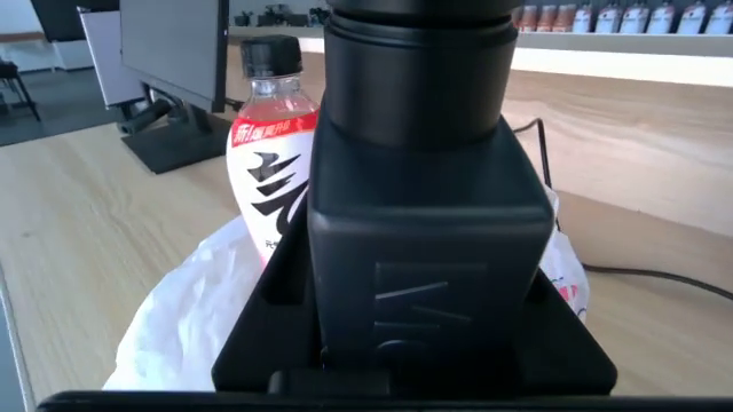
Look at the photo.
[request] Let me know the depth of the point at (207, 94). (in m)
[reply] 0.475
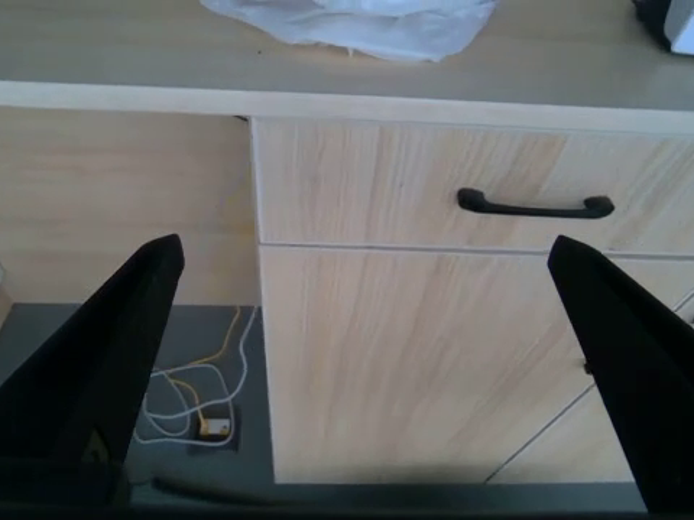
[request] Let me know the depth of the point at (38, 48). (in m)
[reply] 0.317
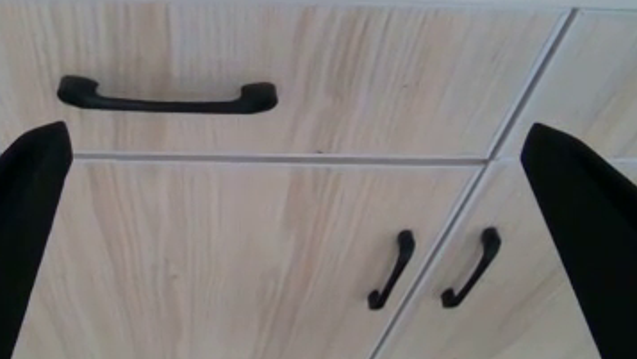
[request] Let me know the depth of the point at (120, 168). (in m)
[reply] 0.374
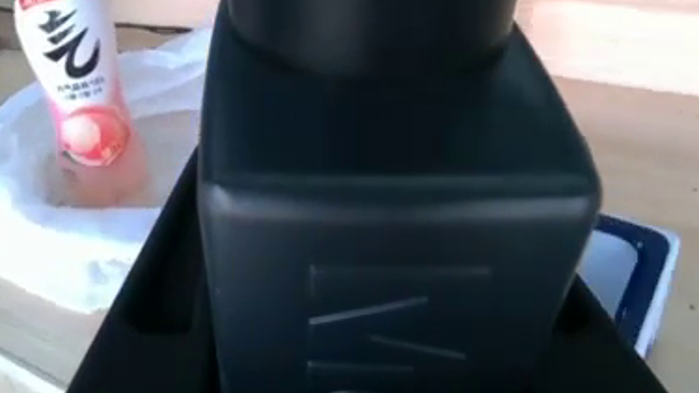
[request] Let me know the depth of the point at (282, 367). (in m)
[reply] 0.069
